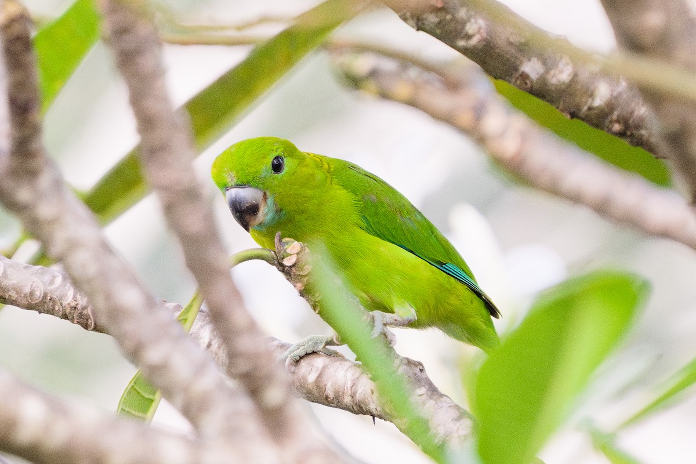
Question: How far is the green parrot located at (x=358, y=237) from the blurred green leaf located at (x=588, y=136)?
Answer: 10.6 cm

